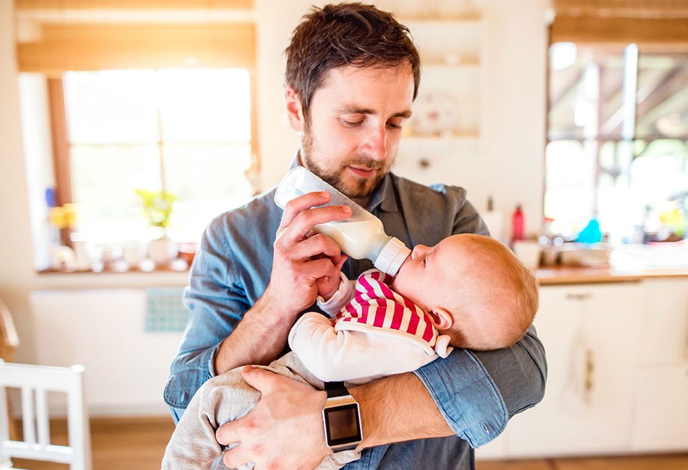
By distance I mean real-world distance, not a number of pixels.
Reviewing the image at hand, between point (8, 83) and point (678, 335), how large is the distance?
403 cm

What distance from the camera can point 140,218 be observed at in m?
3.29

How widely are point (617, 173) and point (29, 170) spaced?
3.83m

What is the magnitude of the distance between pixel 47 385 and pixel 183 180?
2.02 metres

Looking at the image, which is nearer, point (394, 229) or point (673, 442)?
point (394, 229)

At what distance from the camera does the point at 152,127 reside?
320cm

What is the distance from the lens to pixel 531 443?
8.62ft

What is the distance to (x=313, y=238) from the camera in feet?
2.86

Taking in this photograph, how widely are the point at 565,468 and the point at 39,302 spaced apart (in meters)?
3.15

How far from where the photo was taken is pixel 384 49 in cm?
97

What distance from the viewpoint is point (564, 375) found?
2.55 metres

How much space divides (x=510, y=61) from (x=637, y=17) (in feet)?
2.51

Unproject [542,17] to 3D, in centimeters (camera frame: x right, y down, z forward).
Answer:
(120, -132, 294)

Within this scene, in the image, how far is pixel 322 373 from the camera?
833mm

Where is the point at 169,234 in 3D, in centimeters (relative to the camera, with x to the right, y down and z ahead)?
(-119, 0, 332)

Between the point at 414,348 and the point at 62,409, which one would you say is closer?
the point at 414,348

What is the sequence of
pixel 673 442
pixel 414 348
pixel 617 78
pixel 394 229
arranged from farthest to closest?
pixel 617 78 → pixel 673 442 → pixel 394 229 → pixel 414 348

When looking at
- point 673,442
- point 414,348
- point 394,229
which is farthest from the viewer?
point 673,442

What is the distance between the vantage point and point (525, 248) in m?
2.76

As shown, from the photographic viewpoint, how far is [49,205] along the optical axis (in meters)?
3.12

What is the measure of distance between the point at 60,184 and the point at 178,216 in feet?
2.60

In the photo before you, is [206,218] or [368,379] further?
[206,218]

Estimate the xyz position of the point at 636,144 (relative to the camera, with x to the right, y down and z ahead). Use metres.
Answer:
(1.97, -0.61, 3.26)
